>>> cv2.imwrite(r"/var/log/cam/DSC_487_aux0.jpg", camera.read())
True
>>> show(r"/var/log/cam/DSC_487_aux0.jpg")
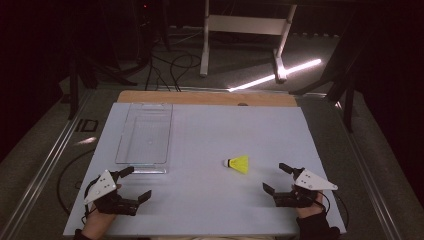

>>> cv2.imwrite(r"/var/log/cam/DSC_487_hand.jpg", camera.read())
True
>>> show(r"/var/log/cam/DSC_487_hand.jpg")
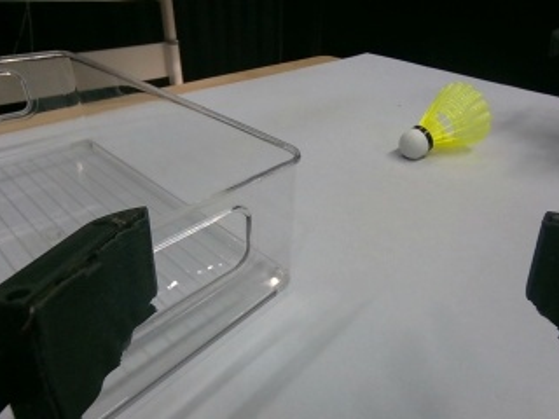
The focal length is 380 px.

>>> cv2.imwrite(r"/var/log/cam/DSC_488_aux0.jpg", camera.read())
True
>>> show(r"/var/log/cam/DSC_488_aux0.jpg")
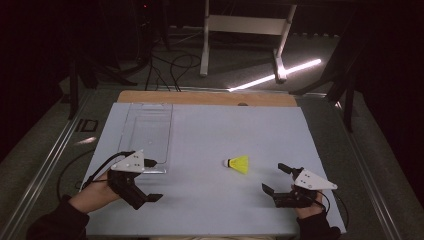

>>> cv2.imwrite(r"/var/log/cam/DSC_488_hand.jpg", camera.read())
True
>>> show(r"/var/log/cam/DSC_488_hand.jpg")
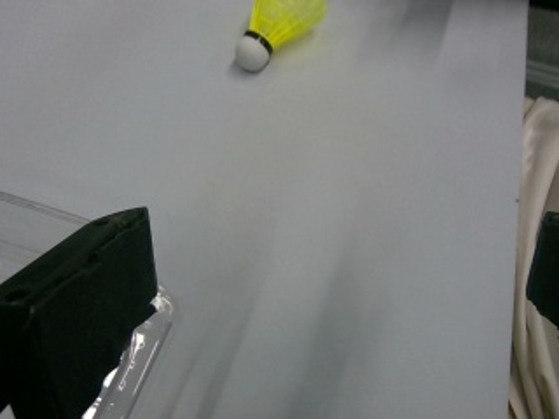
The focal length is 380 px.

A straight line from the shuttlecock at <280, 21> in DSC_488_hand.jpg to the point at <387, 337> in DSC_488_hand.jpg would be 0.25m long.
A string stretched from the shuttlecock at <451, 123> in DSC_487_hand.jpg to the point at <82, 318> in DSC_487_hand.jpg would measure 0.35m.
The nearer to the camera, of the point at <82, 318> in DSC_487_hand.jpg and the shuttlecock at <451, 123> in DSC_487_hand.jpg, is the point at <82, 318> in DSC_487_hand.jpg.
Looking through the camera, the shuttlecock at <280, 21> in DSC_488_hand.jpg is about 0.30m away.
